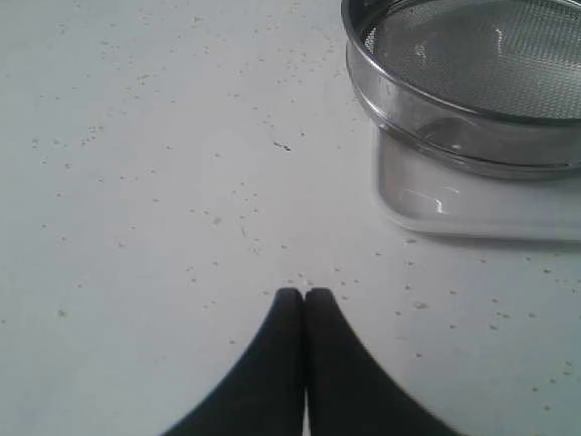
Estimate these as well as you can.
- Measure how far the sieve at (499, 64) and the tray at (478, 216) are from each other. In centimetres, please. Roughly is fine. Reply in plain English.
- The Euclidean distance from the sieve at (499, 64) to the tray at (478, 216) measures 12 centimetres.
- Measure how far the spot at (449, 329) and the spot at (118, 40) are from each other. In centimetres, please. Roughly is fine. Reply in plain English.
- The Euclidean distance from the spot at (449, 329) to the spot at (118, 40) measures 35 centimetres.
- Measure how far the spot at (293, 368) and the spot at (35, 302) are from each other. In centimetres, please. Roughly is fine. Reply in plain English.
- The Euclidean distance from the spot at (293, 368) to the spot at (35, 302) measures 23 centimetres.
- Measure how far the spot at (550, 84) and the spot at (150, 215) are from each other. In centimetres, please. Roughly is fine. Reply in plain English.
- The Euclidean distance from the spot at (550, 84) to the spot at (150, 215) measures 26 centimetres.
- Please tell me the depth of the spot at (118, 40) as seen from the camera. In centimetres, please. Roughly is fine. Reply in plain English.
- In this image, the depth of the spot at (118, 40) is roughly 41 centimetres.
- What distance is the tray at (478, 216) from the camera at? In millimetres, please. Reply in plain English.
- In camera coordinates, the tray at (478, 216) has a depth of 270 millimetres.
